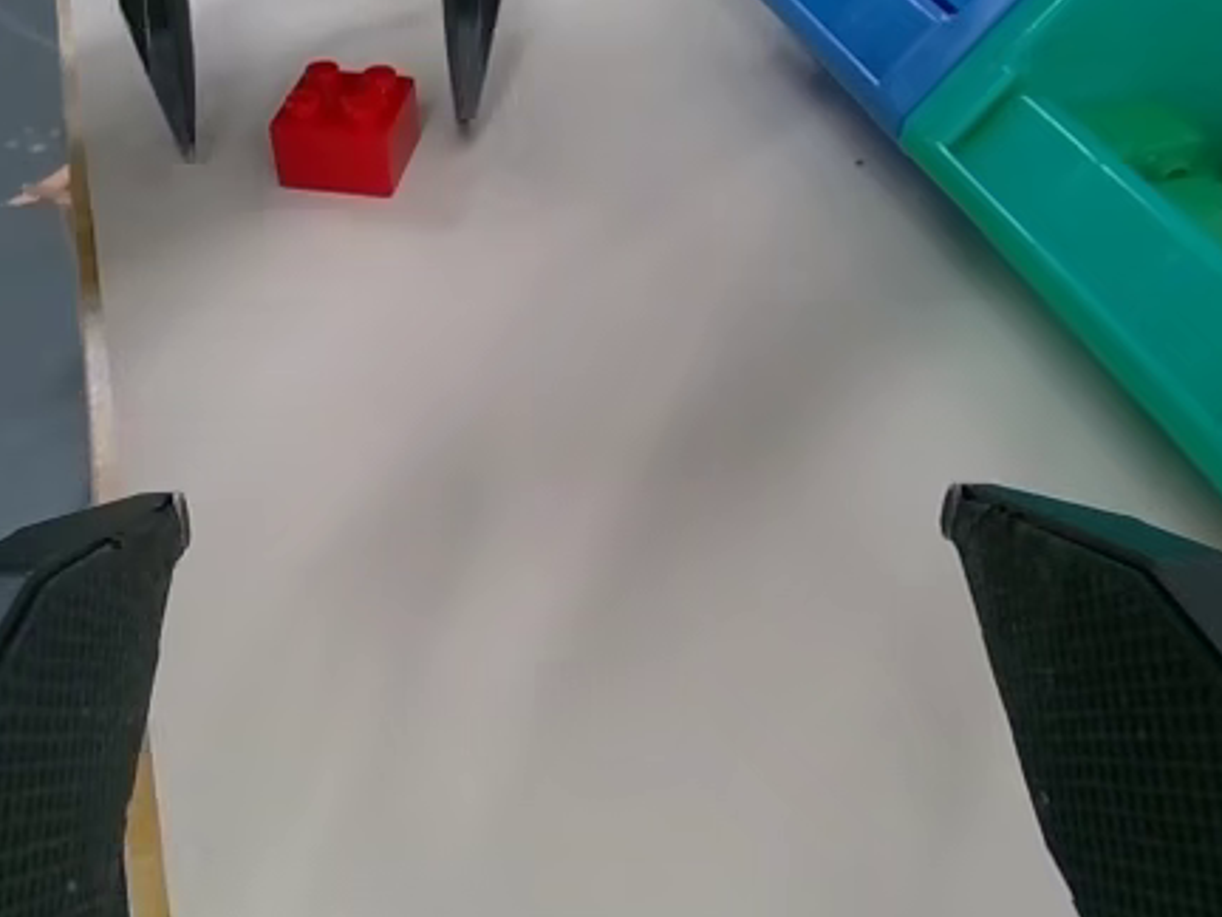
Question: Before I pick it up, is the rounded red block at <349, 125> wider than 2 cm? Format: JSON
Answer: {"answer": true}

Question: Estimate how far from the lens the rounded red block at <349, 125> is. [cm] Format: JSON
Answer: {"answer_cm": 28.0}

